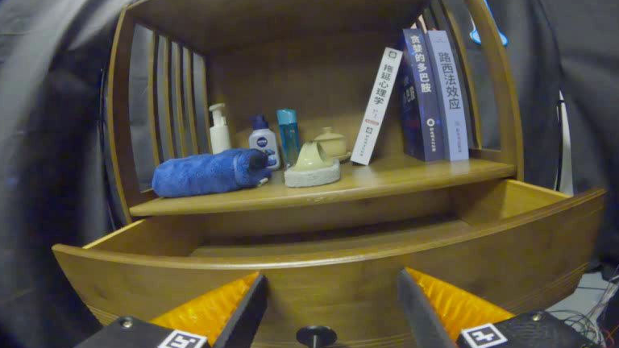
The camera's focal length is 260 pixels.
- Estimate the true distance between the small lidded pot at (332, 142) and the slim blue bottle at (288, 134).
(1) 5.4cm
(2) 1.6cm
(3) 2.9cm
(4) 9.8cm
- (4)
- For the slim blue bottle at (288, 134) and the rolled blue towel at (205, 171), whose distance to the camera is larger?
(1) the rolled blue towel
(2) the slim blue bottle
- (2)
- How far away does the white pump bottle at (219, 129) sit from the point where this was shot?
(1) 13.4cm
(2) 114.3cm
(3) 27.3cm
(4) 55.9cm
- (4)
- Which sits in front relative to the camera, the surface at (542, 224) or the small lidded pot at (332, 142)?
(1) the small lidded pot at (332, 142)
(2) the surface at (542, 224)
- (2)
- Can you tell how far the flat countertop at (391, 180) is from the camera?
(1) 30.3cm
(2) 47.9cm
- (1)
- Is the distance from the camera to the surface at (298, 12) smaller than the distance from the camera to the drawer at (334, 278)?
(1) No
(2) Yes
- (1)
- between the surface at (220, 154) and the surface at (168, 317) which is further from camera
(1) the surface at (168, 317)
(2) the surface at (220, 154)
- (2)
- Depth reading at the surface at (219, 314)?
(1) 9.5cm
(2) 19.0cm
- (1)
